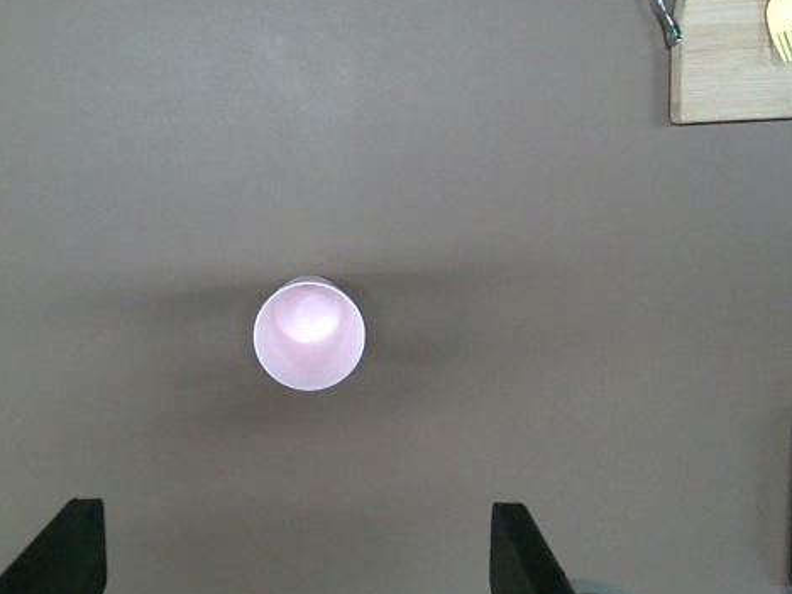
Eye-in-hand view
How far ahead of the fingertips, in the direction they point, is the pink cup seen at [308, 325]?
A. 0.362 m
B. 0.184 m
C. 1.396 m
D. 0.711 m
A
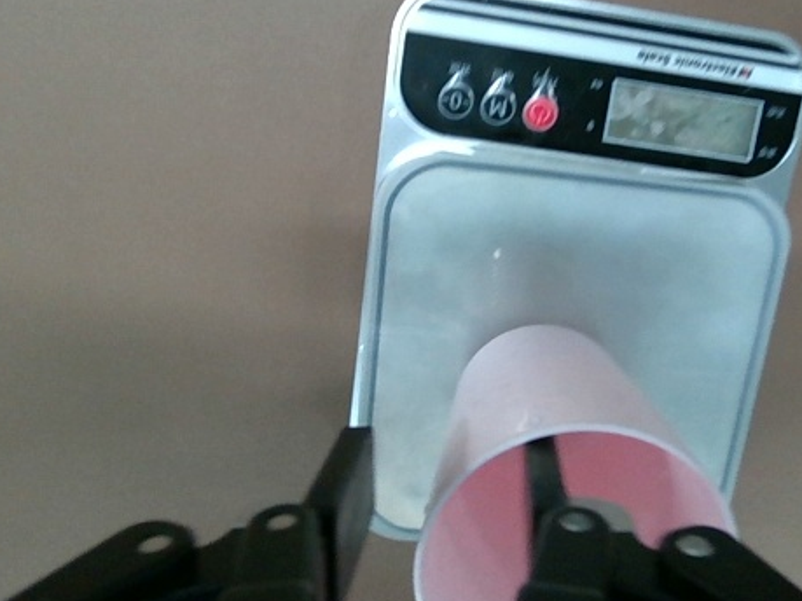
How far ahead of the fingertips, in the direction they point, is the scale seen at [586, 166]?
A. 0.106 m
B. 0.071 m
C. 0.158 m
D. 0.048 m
B
